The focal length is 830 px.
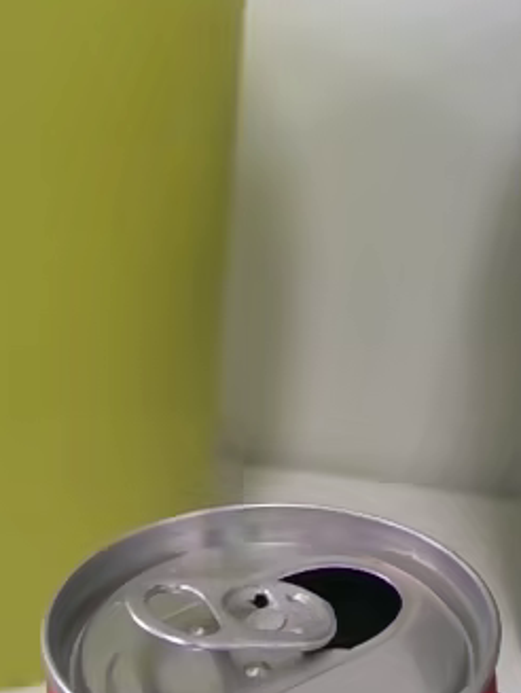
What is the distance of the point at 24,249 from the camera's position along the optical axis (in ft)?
0.693

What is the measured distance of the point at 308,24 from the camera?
0.342 metres

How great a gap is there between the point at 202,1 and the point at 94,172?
0.053 metres

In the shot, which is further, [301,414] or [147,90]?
[301,414]

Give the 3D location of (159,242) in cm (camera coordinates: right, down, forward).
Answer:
(-2.8, -2.8, 23.5)

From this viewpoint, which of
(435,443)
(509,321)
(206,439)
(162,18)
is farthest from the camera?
(435,443)

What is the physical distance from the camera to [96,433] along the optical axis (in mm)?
242

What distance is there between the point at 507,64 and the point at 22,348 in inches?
8.58

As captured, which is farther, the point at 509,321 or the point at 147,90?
the point at 509,321

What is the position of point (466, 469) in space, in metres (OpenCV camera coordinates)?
(0.096, 0.057, 0.381)

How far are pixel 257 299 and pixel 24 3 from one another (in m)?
0.211

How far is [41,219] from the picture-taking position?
210 mm

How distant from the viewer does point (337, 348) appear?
0.382 metres

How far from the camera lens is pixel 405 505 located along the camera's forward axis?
14.68 inches

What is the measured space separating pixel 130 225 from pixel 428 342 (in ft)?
0.597

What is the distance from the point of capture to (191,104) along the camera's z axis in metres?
0.230

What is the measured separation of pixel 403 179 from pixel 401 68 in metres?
0.042

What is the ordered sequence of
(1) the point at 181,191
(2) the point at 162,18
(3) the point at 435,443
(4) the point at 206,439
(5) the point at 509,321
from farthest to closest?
(3) the point at 435,443 > (5) the point at 509,321 > (4) the point at 206,439 > (1) the point at 181,191 > (2) the point at 162,18

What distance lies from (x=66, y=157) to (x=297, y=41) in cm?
16.9

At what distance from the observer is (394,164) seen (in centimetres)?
34.8

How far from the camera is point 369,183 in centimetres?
35.4

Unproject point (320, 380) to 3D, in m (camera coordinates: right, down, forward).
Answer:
(0.028, 0.016, 0.390)

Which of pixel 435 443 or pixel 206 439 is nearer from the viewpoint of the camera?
pixel 206 439
